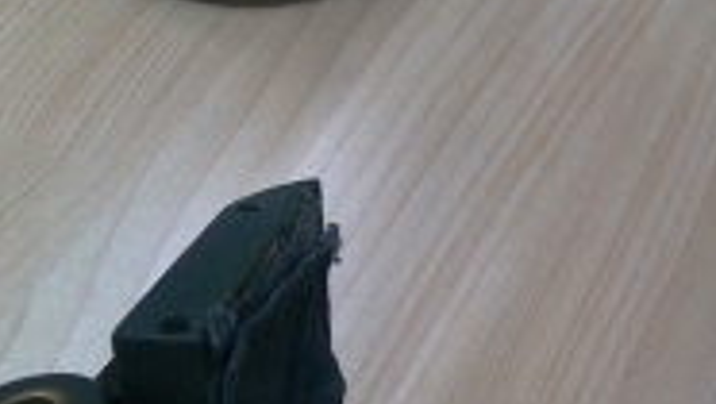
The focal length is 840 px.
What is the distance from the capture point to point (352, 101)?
21.2cm

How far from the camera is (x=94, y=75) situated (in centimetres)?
21.2

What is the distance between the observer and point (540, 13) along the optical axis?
0.229m

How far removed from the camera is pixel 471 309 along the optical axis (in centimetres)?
19.0

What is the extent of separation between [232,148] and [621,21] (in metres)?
0.113

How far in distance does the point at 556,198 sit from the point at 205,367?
0.146 meters

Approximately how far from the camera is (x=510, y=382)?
0.183 m

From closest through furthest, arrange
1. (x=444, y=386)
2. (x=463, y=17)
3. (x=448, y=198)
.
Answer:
1. (x=444, y=386)
2. (x=448, y=198)
3. (x=463, y=17)

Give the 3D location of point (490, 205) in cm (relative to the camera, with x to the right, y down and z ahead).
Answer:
(3.3, 0.1, 20.2)

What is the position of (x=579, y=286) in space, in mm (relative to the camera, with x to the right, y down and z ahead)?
(53, 20, 194)

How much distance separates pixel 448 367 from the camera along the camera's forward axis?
0.184 metres

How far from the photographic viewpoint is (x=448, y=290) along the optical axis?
0.630 ft

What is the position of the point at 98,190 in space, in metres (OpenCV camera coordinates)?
(-0.056, -0.002, 0.199)

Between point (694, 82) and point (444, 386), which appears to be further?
point (694, 82)

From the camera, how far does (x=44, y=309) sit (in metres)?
0.186

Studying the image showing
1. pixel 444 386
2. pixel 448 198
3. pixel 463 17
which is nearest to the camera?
pixel 444 386

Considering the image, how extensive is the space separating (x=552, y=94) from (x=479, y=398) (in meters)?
0.084

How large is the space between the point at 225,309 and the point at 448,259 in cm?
12.4

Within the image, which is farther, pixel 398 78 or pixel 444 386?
pixel 398 78

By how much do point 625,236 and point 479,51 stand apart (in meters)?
0.063

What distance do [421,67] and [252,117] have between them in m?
0.045

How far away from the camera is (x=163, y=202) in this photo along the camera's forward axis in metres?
0.198
